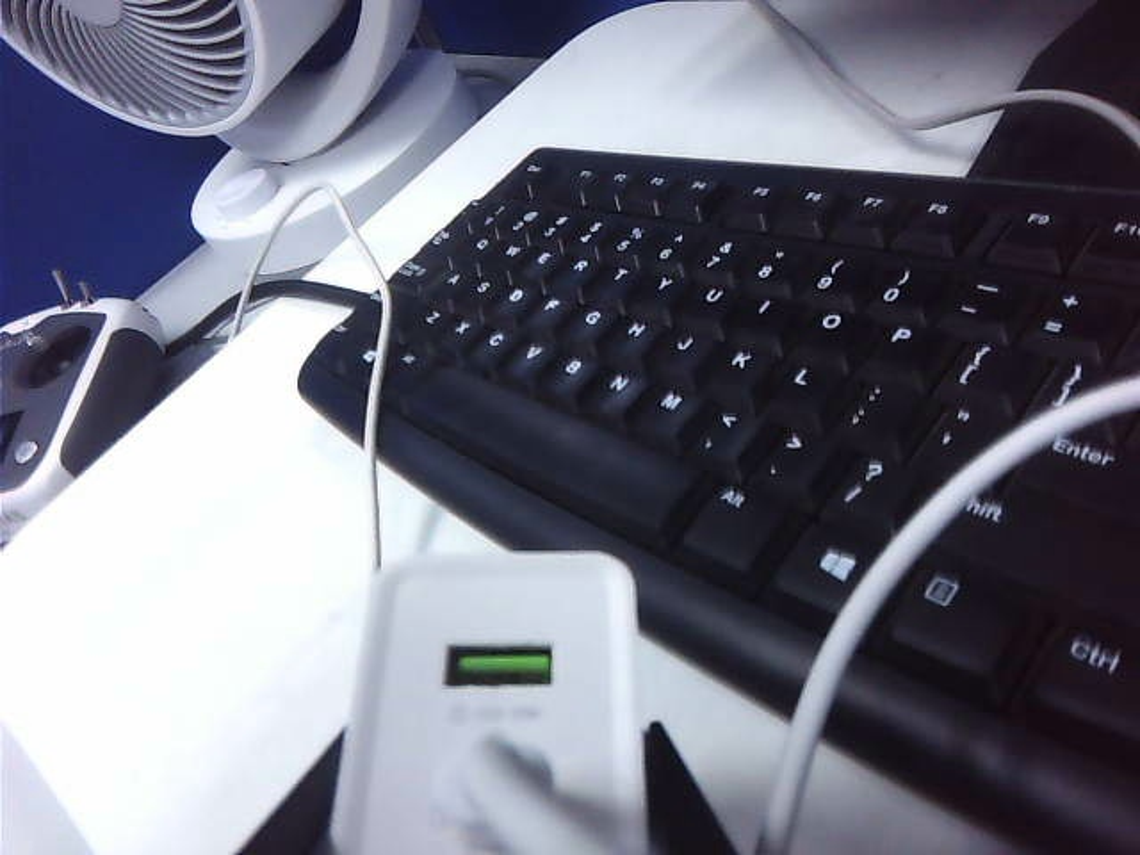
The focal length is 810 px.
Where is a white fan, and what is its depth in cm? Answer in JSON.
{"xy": [216, 79], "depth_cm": 44.2}
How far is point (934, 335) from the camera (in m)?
0.187
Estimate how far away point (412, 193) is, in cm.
43.3
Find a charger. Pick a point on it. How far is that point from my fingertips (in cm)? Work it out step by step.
Where the fingertips would meet: at (504, 740), depth: about 9.6 cm
Charger: at (492, 706), depth: about 8.8 cm
Ahead = object depth - fingertip depth = 8.8 - 9.6 = -0.8 cm
Right of the fingertips: about -0.1 cm
Down from the fingertips: about -0.7 cm
Total distance = sqrt(ahead^2 + right^2 + down^2) = sqrt((-0.8)^2 + (-0.1)^2 + (-0.7)^2) = 1.1 cm
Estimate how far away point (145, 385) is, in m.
0.471
